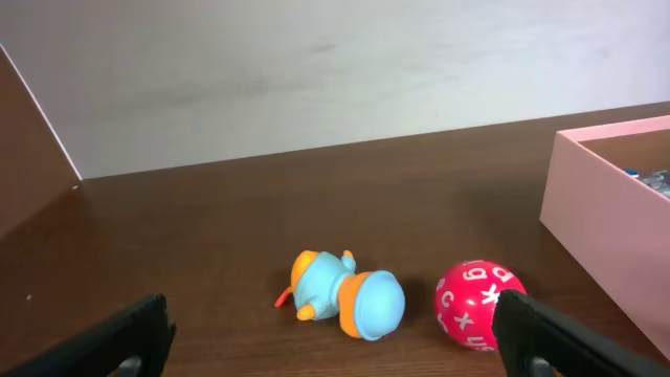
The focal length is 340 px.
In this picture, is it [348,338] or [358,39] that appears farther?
[358,39]

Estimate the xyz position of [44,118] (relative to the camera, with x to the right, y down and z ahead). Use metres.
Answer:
(-0.532, -0.129, 0.612)

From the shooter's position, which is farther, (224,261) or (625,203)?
(224,261)

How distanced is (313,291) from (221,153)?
43.6 cm

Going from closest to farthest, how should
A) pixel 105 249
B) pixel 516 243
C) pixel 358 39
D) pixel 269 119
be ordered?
pixel 516 243 → pixel 105 249 → pixel 358 39 → pixel 269 119

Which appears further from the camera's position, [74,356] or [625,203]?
[625,203]

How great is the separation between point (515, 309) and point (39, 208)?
0.745 m

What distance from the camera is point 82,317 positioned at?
0.345 m

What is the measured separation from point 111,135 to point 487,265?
0.669 m

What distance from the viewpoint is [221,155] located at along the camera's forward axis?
0.640 m

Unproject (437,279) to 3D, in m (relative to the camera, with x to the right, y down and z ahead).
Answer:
(0.095, 0.084, 0.320)

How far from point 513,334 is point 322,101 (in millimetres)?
541

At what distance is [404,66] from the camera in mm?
557

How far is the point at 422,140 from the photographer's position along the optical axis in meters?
0.588

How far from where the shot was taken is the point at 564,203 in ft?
1.023

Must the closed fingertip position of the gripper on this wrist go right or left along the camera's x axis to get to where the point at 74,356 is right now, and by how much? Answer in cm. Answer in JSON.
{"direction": "left", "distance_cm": 4.7}

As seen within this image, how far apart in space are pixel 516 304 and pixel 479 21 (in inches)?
21.74

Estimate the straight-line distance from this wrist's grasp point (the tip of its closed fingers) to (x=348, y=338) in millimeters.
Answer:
205

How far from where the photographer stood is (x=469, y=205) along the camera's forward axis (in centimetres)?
40.9

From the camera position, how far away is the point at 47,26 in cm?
54.0

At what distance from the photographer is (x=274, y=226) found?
0.433 metres

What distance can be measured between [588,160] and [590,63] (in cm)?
39.2

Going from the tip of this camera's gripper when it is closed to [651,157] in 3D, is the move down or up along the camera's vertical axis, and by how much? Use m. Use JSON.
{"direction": "up", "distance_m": 0.064}

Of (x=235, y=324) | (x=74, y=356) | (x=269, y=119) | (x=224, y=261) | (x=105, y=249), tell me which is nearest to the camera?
(x=74, y=356)

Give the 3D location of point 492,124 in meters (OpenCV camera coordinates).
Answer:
(0.277, -0.116, 0.602)

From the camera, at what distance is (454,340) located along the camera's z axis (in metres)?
0.263

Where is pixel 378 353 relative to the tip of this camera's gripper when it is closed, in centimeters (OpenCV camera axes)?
(3.4, 9.4, 16.9)
